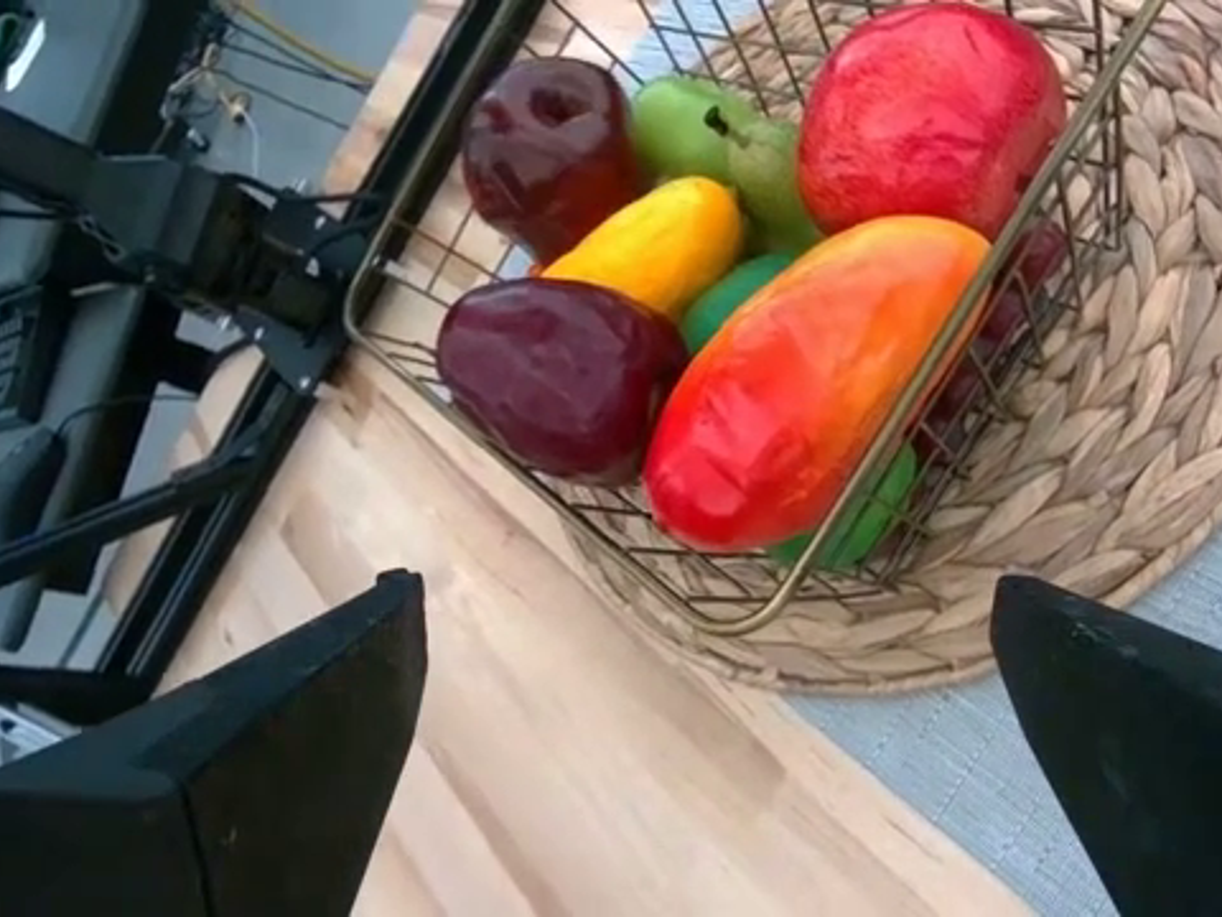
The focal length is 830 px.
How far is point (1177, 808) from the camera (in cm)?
7.6
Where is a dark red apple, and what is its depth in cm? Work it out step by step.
Position in the image: (546, 154)
Edges: (477, 208), (622, 92)
Size in the image = √((622 - 477)² + (208 - 92)²) = 186 px
Actual size ≈ 7.9 cm
Distance from the camera = focal length × actual size / size in the image = 830 × 7.9 / 186 = 35.3 cm
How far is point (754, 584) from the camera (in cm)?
36.6
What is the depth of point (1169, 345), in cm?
29.5
